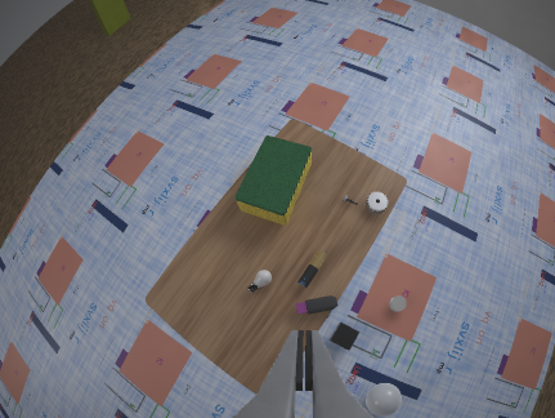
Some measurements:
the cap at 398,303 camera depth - 33.4 centimetres
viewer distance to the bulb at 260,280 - 35.7 centimetres
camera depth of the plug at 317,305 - 34.0 centimetres
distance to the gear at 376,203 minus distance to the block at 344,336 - 7.7 centimetres
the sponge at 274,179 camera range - 38.8 centimetres
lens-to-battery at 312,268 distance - 36.1 centimetres
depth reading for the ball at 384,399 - 26.3 centimetres
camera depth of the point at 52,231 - 43.9 centimetres
